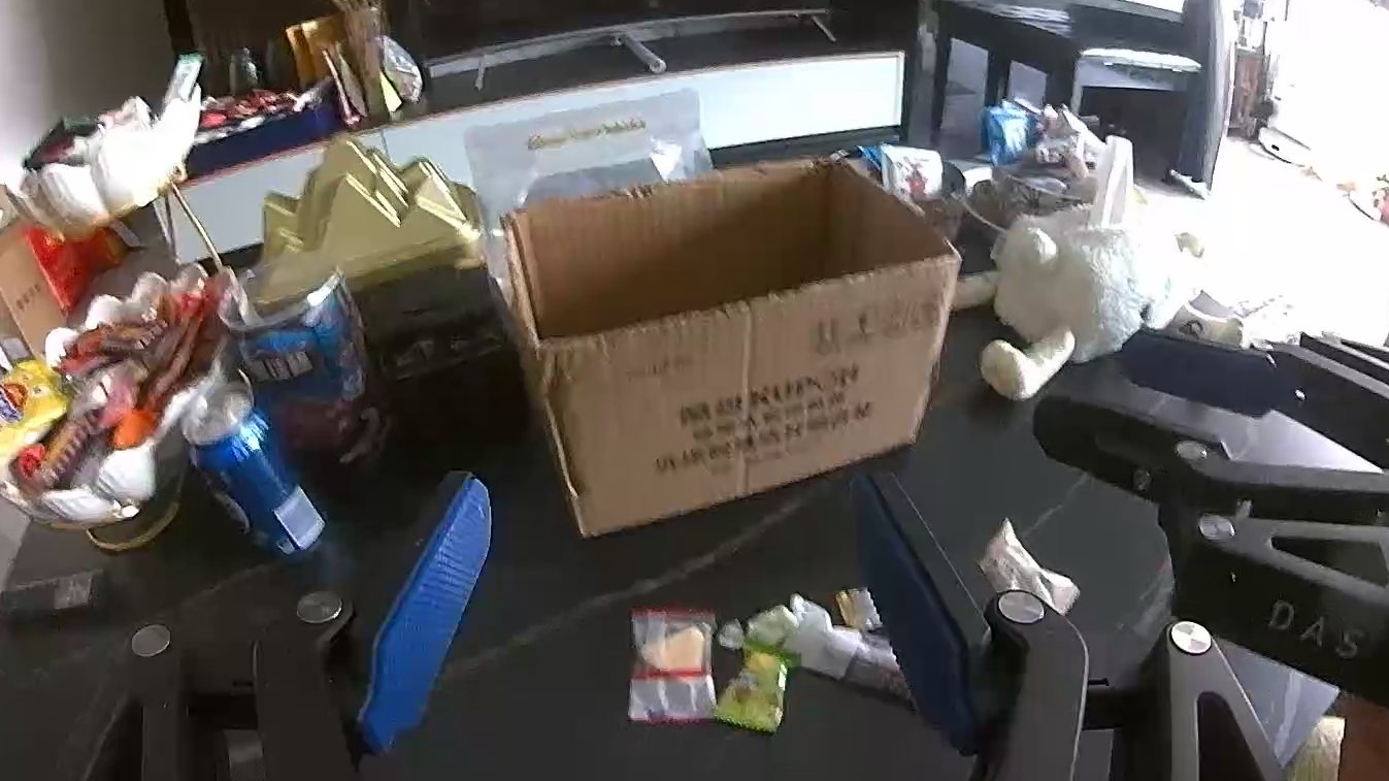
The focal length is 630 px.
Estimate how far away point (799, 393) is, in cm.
33.9
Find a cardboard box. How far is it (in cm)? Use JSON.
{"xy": [736, 331], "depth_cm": 29.9}
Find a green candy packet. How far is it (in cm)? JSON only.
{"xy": [754, 704], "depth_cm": 26.8}
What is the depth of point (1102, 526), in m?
0.326
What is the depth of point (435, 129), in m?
1.301
